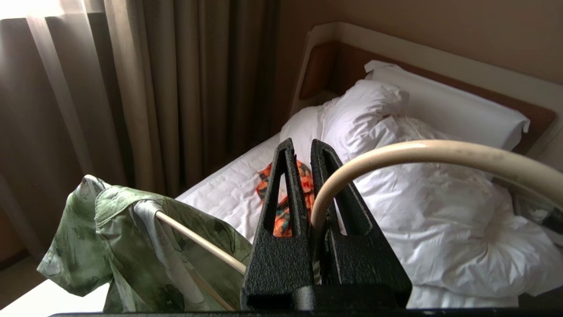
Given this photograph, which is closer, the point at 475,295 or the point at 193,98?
the point at 475,295

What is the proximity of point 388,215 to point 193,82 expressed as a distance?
1.327m

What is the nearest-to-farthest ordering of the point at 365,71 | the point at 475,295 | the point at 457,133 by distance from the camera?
the point at 475,295 → the point at 457,133 → the point at 365,71

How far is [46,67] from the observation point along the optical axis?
1.306 m

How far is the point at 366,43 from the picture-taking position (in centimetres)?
148.9

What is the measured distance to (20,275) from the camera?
1462 millimetres

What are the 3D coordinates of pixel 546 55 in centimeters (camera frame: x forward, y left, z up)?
(118.2, -111.4, 44.3)

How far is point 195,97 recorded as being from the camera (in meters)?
1.718

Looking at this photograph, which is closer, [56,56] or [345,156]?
[345,156]

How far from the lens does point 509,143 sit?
1179 millimetres

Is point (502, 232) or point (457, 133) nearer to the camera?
point (502, 232)

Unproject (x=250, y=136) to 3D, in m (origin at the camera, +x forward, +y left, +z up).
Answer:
(2.284, 0.259, 0.194)

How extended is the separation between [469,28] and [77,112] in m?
2.006

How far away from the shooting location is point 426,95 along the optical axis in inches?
49.22

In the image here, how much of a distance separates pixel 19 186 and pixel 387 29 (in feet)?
6.904

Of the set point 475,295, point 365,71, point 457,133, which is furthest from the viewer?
point 365,71

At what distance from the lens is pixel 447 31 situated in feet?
4.453

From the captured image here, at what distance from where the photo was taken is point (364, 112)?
40.78 inches

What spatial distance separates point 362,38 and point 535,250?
1189 millimetres

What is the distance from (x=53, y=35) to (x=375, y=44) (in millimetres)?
1557

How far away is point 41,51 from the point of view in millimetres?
1270

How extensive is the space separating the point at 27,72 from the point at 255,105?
1.323 metres

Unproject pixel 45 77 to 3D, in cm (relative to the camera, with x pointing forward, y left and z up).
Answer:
(134.7, 114.4, 39.9)
